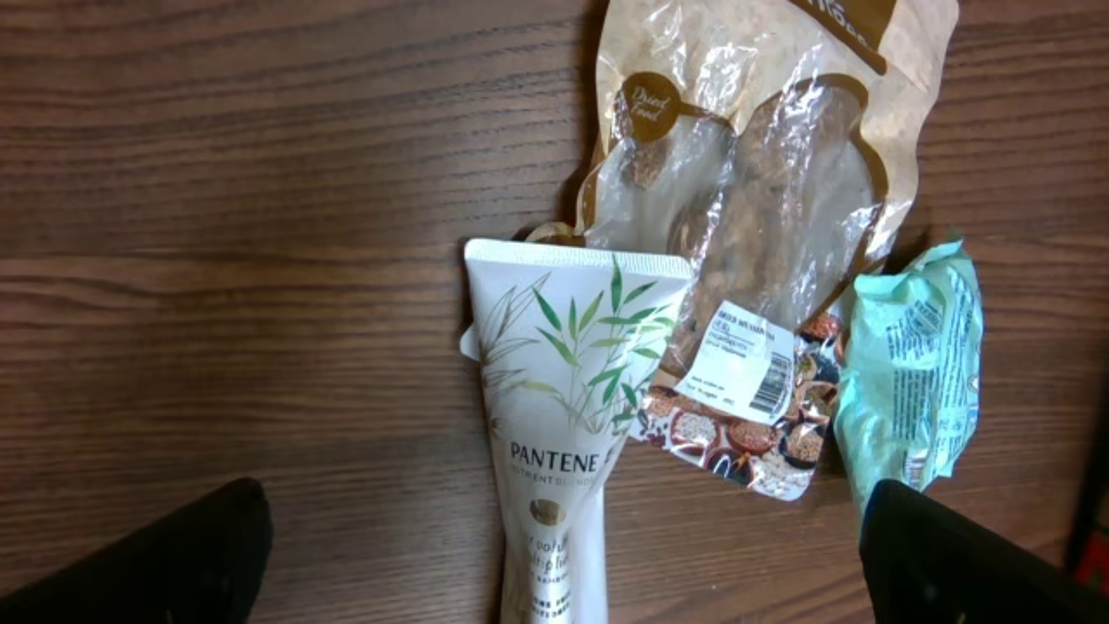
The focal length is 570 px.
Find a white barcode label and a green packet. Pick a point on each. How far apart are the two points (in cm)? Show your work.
White barcode label: pixel (737, 380), depth ≈ 21.8 cm
Green packet: pixel (907, 418), depth ≈ 24.0 cm
Offset across the image ≈ 8.3 cm
Depth offset = 24.0 − 21.8 = 2.2 cm
Total distance = √(offset across the image² + depth offset²) = √(8.3² + 2.2²) = 8.6 cm
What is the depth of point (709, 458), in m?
0.23
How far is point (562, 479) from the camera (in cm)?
20.3
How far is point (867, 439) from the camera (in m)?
0.24
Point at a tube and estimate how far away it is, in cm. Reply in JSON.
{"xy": [576, 305], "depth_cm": 20.0}
